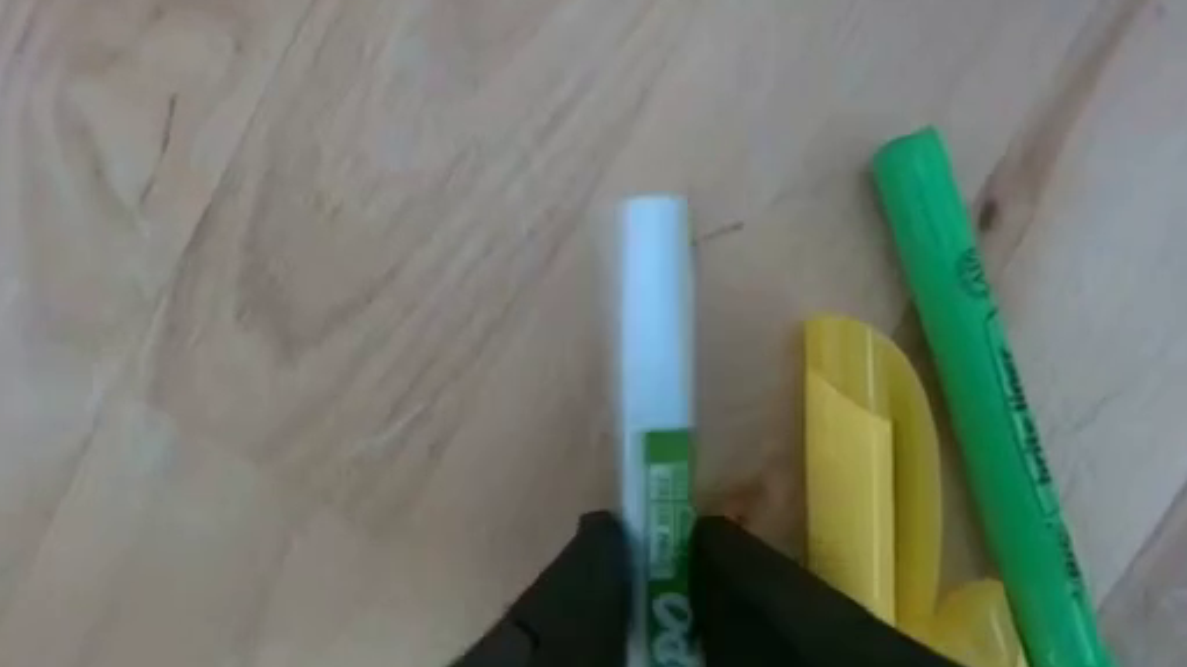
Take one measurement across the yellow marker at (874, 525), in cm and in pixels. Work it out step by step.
Actual size ≈ 1.9 cm
Edge pixels: (809, 552), (940, 499)
Size in the image = √((940 - 809)² + (552 - 499)²) = 141 px
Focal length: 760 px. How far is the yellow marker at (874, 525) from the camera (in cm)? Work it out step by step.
Distance from the camera = focal length × actual size / size in the image = 760 × 1.9 / 141 = 10.2 cm
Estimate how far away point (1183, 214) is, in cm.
10.0
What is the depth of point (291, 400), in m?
0.114
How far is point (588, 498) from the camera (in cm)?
11.3
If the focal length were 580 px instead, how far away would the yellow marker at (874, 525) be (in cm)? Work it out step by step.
Distance from the camera = focal length × actual size / size in the image = 580 × 1.9 / 141 = 7.8 cm
